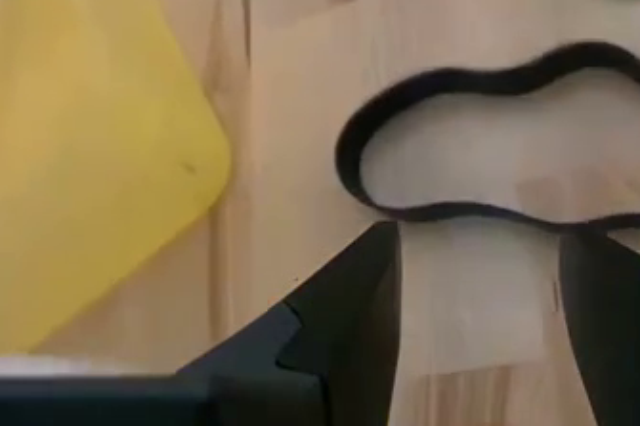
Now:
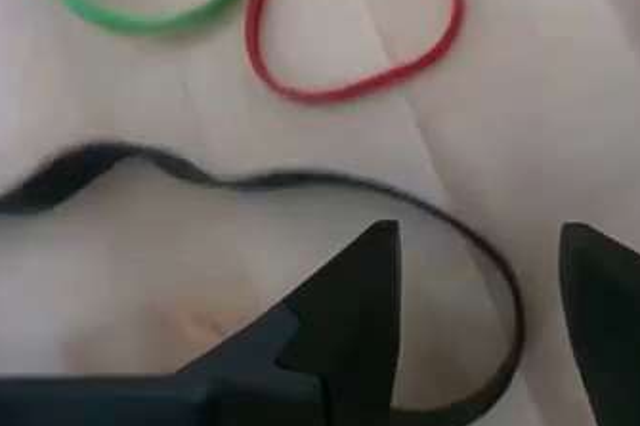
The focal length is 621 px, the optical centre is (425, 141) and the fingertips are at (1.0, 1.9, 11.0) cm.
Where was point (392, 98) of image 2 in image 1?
out of view
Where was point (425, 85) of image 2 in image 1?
out of view
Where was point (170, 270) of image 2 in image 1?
[610, 145]
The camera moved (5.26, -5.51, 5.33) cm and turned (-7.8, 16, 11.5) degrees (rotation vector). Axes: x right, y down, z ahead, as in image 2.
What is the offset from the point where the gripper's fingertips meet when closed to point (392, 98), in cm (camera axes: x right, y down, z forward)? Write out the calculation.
Match in image 1: out of view, so can't triangulate
Depth: about 12.8 cm
Right of the camera = (x - centre x) * depth / focal length = (392 - 425) * 12.8 / 621 = -0.7 cm
Down from the camera = (y - centre y) * depth / focal length = (98 - 141) * 12.8 / 621 = -0.9 cm
Offset = (right, down, depth) - fingertips = (-0.7, -0.9, 12.8) - (1.0, 1.9, 11.0) = (-1.7, -2.8, 1.8) cm
Between the fingers? no
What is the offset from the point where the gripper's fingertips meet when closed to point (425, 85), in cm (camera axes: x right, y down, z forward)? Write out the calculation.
Match in image 1: out of view, so can't triangulate
Depth: about 12.8 cm
Right of the camera = (x - centre x) * depth / focal length = (425 - 425) * 12.8 / 621 = 0.0 cm
Down from the camera = (y - centre y) * depth / focal length = (85 - 141) * 12.8 / 621 = -1.2 cm
Offset = (right, down, depth) - fingertips = (0.0, -1.2, 12.8) - (1.0, 1.9, 11.0) = (-1.0, -3.1, 1.8) cm
Between the fingers? no
